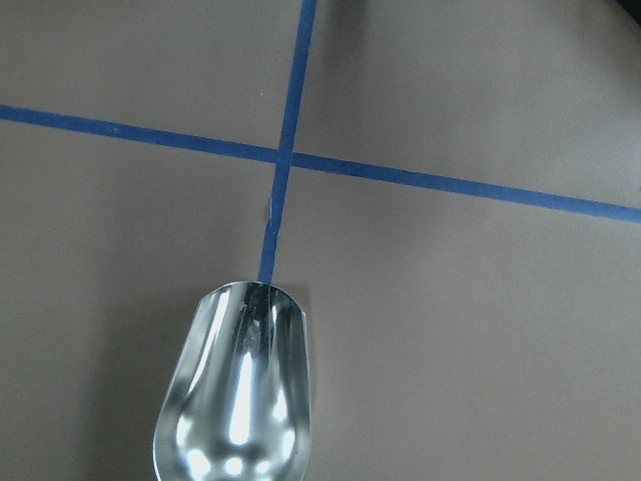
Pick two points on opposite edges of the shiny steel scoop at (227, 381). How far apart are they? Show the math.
Physical size ≈ 9.0 cm
Edges: (171, 381), (307, 381)
Size in the image = 307 - 171 = 136 px
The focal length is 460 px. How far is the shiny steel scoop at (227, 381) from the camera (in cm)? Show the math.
Distance = focal length × physical size / size in the image = 460 × 9.0 / 136 = 30.4 cm
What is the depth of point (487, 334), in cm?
33.4
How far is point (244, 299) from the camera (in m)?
0.316
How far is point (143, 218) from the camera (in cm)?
32.4
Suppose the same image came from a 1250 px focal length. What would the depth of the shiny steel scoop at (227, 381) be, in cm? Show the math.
Distance = focal length × physical size / size in the image = 1250 × 9.0 / 136 = 82.7 cm
